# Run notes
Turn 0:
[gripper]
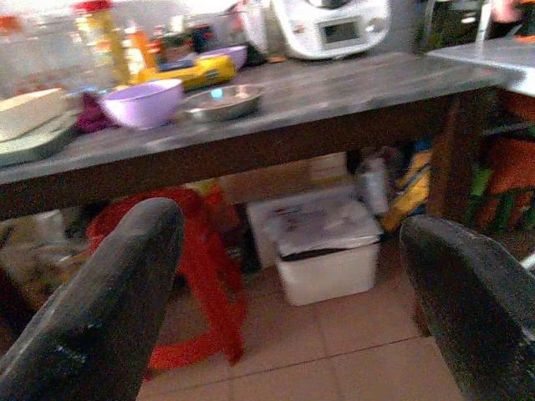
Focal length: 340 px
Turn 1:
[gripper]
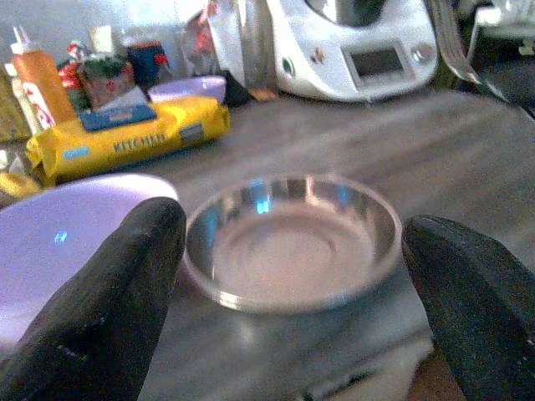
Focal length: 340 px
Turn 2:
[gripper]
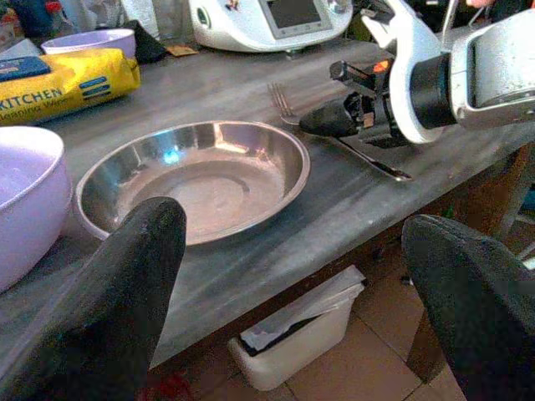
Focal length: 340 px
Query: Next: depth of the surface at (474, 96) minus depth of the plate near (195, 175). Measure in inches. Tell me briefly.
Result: -3 inches, approximately.
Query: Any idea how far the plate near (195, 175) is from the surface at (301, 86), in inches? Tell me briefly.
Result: Approximately 9 inches.
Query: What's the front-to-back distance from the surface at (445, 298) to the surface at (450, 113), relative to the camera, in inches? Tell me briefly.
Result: 5 inches.
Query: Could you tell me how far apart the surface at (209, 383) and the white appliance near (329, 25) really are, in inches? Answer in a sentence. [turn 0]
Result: My estimate is 39 inches.
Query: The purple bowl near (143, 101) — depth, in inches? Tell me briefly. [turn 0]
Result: 21 inches from the camera.
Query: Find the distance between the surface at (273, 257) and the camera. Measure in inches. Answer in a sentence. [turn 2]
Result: I'd say 8 inches.
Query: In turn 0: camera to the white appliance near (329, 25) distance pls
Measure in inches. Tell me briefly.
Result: Estimated at 34 inches.
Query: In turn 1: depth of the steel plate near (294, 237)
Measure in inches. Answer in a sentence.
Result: It's roughly 11 inches from the lens.
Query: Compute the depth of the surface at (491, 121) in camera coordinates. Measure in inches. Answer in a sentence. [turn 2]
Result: I'd estimate 8 inches.
